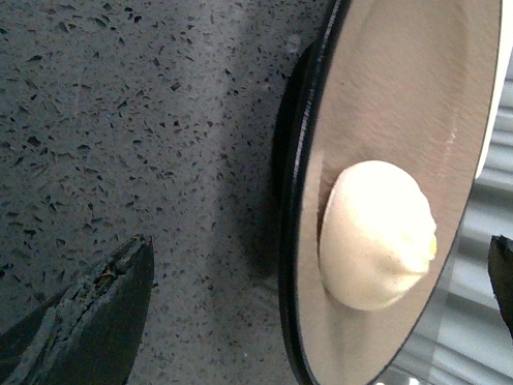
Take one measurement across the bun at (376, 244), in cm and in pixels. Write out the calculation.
Actual span ~ 5.6 cm
Endpoints: (365, 311), (391, 163)
Apparent span = sqrt((391 - 365)**2 + (311 - 163)**2) = 150 px
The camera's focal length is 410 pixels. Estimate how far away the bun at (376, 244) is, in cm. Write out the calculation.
Depth = focal length * actual span / apparent span = 410 * 5.6 / 150 = 15.3 cm
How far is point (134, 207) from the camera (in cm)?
11.8
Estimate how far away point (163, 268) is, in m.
0.133
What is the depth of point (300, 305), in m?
0.115
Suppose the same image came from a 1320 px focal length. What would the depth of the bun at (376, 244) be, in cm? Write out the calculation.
Depth = focal length * actual span / apparent span = 1320 * 5.6 / 150 = 49.3 cm
